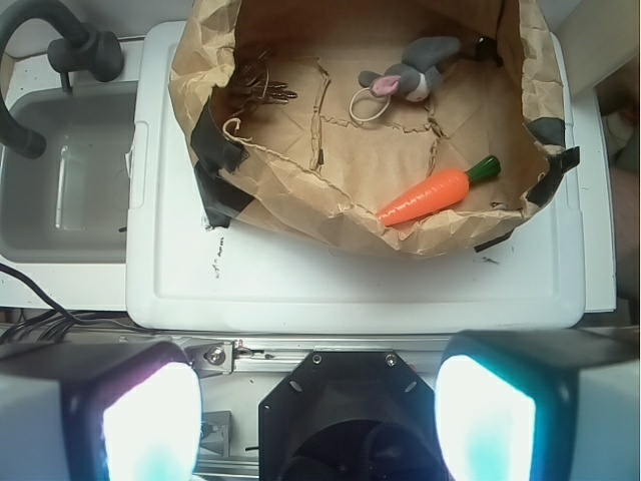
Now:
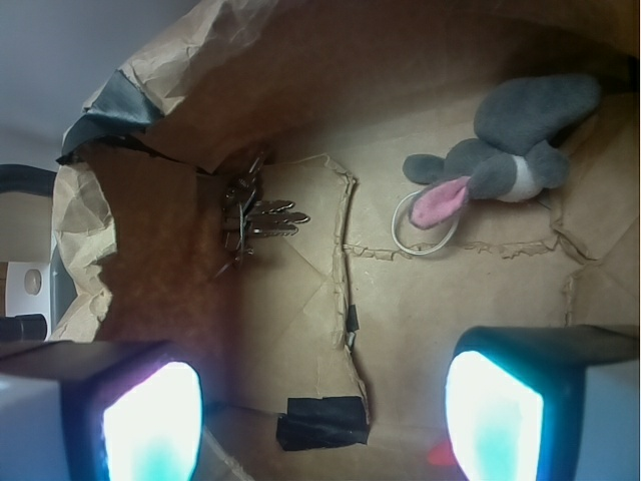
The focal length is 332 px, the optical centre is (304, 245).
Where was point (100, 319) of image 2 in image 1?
[228, 76]
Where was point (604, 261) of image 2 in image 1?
[450, 137]
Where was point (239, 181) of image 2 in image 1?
[248, 64]
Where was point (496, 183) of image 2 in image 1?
[411, 82]
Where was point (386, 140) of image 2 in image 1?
[350, 60]
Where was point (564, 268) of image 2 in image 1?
[432, 138]
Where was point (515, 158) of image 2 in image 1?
[420, 73]
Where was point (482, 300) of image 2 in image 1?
[392, 152]
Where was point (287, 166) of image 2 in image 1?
[285, 62]
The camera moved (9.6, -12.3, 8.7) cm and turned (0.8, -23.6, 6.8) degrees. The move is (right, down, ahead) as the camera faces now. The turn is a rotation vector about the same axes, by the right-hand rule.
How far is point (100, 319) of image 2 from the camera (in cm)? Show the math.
Same point in image 1: (228, 76)
Lens distortion: too large to triangulate
Estimated depth ≈ 11.2 cm
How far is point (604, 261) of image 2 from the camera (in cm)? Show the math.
Same point in image 1: (450, 137)
Lens distortion: too large to triangulate
Estimated depth ≈ 13.3 cm
